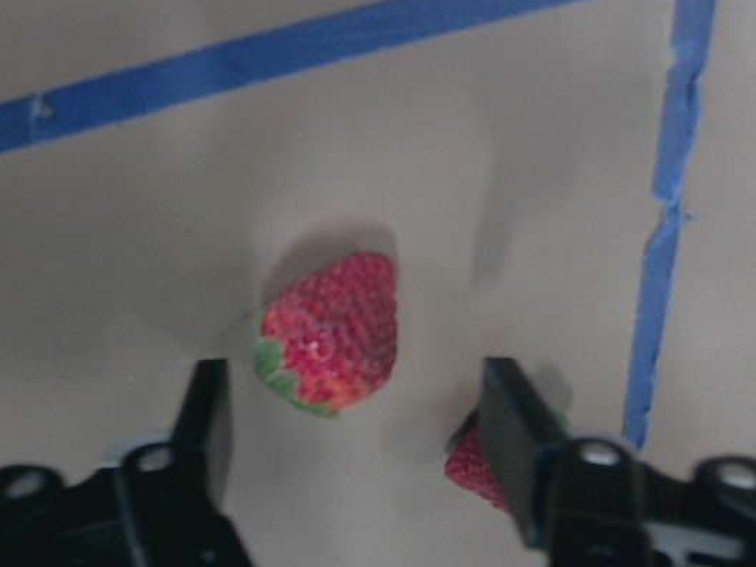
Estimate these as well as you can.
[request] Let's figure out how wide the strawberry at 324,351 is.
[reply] 3.4 centimetres or so.
